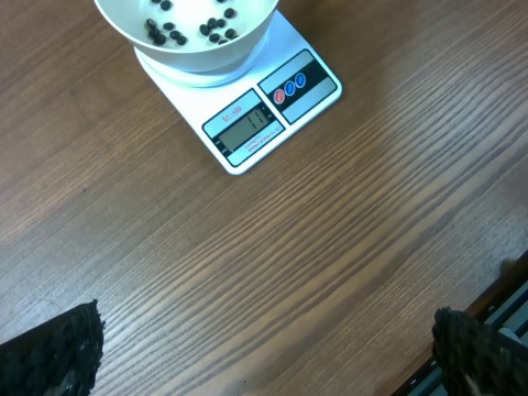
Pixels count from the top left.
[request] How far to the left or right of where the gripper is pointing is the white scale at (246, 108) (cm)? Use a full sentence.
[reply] For the fingers to line up with the white scale at (246, 108), the hand should shift 3.0 centimeters to the left.
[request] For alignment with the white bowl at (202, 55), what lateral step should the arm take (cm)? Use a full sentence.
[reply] Measured left/right from the fingertips, the white bowl at (202, 55) sits 6.0 centimeters to the left.
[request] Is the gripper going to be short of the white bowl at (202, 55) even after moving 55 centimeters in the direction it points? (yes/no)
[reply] no
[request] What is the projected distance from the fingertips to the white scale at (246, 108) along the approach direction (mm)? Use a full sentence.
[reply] Along the tool axis, the white scale at (246, 108) sits beyond the tool tip by 295 millimeters.
